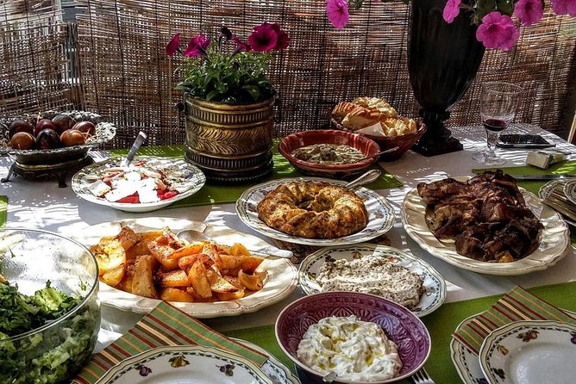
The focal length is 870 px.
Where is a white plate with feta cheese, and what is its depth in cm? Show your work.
Position in the image: (137, 183)
Edges: (72, 185), (204, 180)
Size in the image = sqrt((204 - 72)^2 + (185 - 180)^2) = 132 px
True size ≈ 27.7 cm
Depth = focal length * true size / size in the image = 870 * 27.7 / 132 = 182.6 cm
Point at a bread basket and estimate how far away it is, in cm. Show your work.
Position in the image: (390, 140)
Edges: (332, 127), (415, 143)
Size in the image = sqrt((415 - 332)^2 + (143 - 127)^2) = 85 px
True size ≈ 19.8 cm
Depth = focal length * true size / size in the image = 870 * 19.8 / 85 = 202.7 cm
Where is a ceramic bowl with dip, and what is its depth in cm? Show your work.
Position in the image: (329, 152)
Edges: (278, 148), (378, 156)
Size in the image = sqrt((378 - 278)^2 + (156 - 148)^2) = 100 px
True size ≈ 22.9 cm
Depth = focal length * true size / size in the image = 870 * 22.9 / 100 = 199.2 cm
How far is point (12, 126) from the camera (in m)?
1.850
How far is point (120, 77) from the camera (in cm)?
222.6
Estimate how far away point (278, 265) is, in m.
1.548
